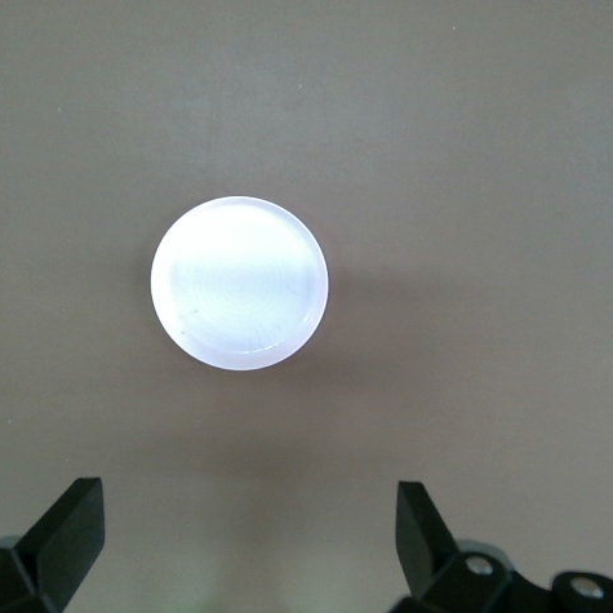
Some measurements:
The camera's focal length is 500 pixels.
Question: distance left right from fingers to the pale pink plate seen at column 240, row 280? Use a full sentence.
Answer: The left/right displacement of the pale pink plate seen at column 240, row 280 relative to the tool tip is 36 mm left.

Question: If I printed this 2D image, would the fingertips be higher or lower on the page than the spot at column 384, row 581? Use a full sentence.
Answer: In the 2D image, the fingertips appear higher than the spot at column 384, row 581.

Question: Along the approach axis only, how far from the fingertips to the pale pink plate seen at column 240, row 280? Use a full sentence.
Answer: The remaining forward travel before the fingers are even with the pale pink plate seen at column 240, row 280 is 380 mm.

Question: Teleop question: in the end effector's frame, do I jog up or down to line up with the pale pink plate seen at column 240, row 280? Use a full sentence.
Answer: To aim directly at the pale pink plate seen at column 240, row 280, the end effector must shift, in its own frame, up.

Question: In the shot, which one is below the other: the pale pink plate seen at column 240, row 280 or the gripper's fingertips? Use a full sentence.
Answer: The gripper's fingertips appear below the pale pink plate seen at column 240, row 280 in the shot.

